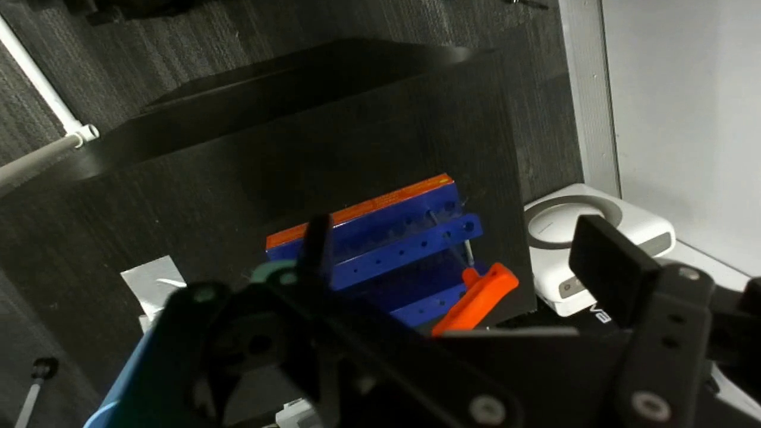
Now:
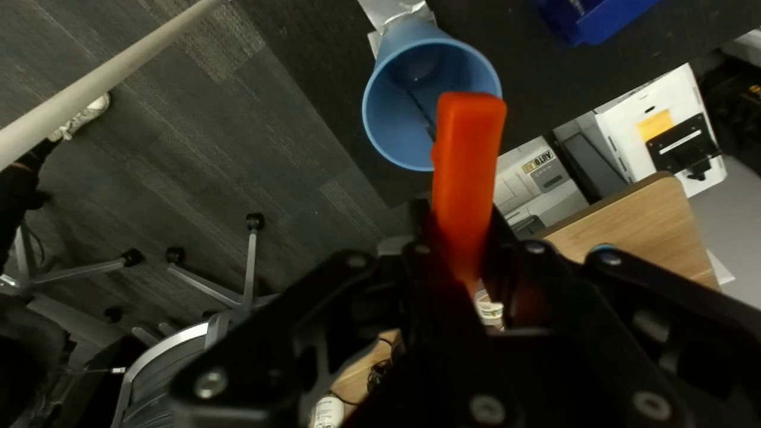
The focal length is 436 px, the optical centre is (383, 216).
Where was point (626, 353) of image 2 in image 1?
on the gripper
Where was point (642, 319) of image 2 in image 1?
on the gripper
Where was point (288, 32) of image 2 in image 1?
[60, 307]
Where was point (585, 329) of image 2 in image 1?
on the gripper
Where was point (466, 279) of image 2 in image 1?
on the gripper
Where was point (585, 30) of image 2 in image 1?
hidden
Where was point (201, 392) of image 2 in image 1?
on the gripper
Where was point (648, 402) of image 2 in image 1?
on the gripper
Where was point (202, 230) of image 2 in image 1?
out of view
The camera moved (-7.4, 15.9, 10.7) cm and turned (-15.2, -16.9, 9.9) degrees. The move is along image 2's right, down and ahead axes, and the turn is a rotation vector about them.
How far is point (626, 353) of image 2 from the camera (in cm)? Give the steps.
Same point in image 1: it moves with the camera, so can't triangulate
Depth ≈ 7.7 cm
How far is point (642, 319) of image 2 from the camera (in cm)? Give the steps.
Same point in image 1: it moves with the camera, so can't triangulate
Depth ≈ 10.9 cm
